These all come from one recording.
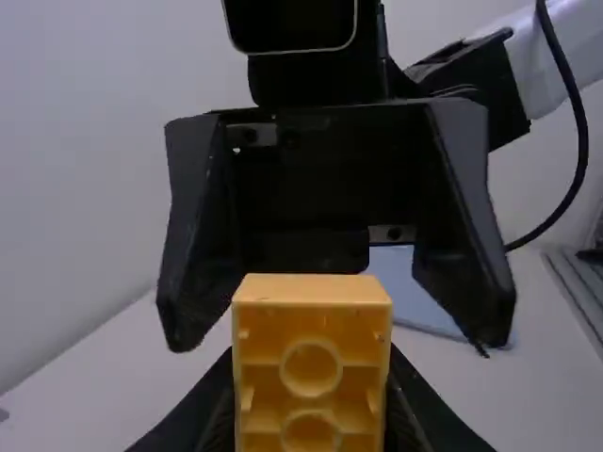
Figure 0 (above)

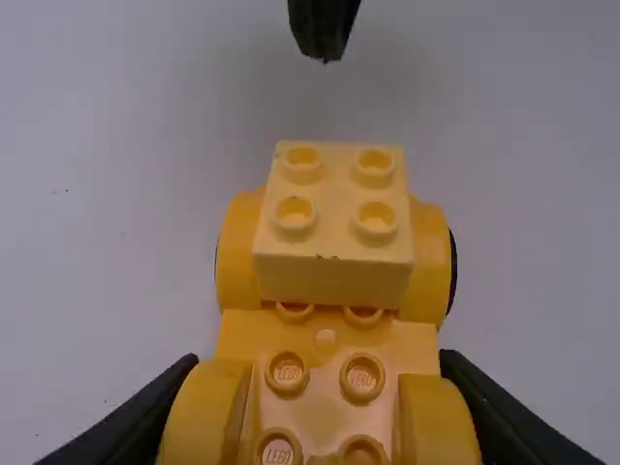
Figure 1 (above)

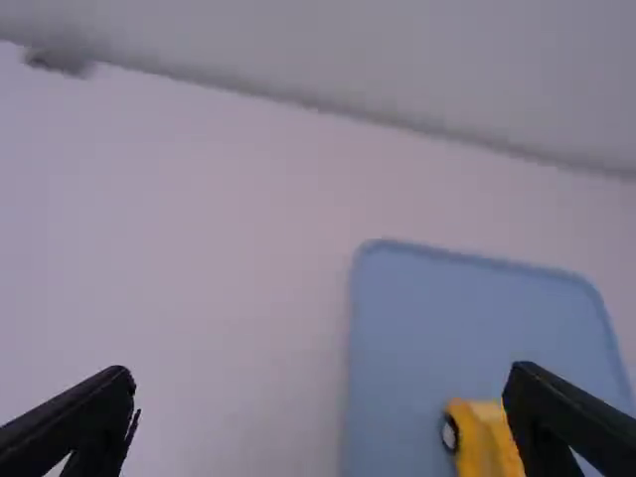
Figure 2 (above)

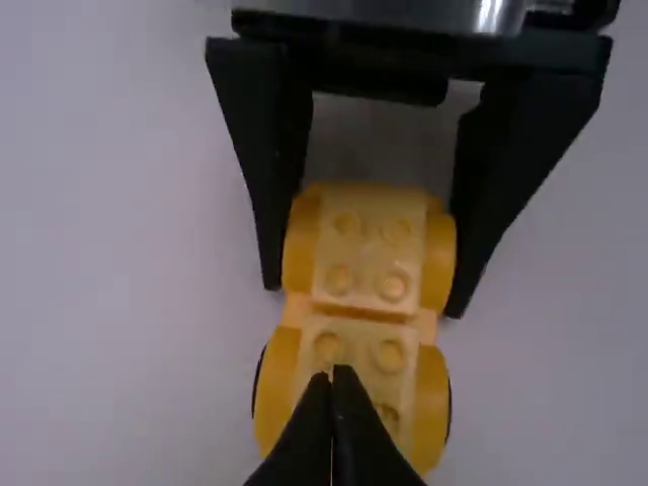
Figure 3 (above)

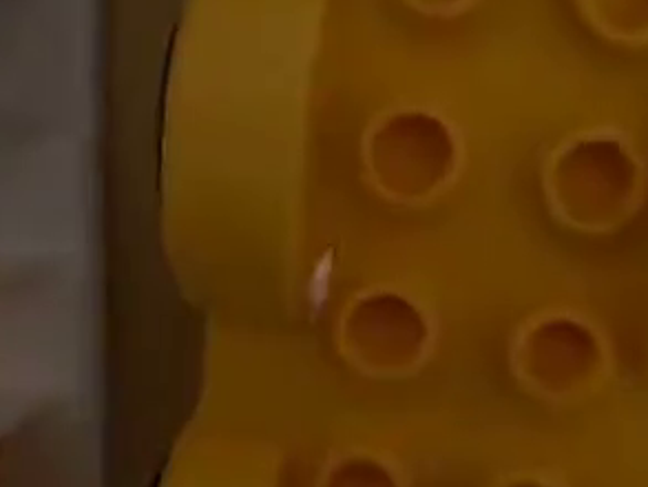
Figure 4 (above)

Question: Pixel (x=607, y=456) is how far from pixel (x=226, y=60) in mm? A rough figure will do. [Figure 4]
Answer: 44 mm

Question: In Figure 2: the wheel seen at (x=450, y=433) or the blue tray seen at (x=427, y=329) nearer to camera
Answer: The wheel

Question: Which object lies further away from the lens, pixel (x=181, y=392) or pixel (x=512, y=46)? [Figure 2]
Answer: Pixel (x=512, y=46)

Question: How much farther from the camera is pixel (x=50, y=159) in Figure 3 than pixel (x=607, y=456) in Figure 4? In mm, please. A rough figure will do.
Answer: 103 mm

